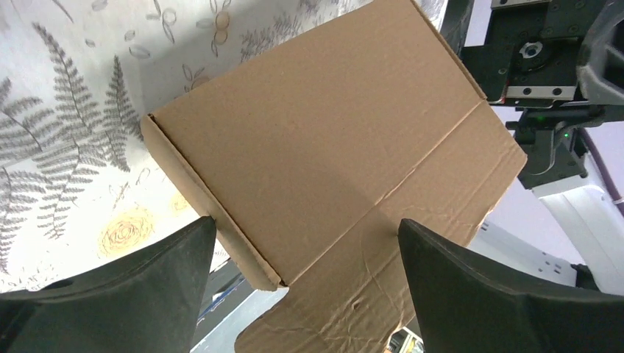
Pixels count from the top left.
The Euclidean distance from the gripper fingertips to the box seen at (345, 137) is 4 centimeters.
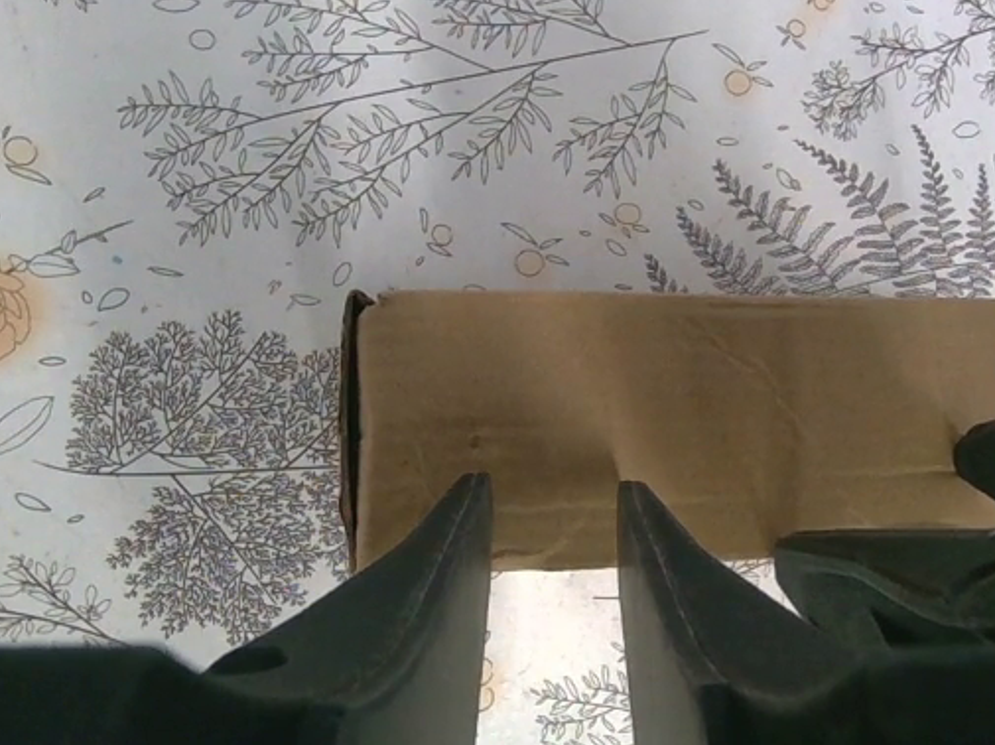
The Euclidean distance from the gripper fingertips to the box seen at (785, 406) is 5 centimeters.
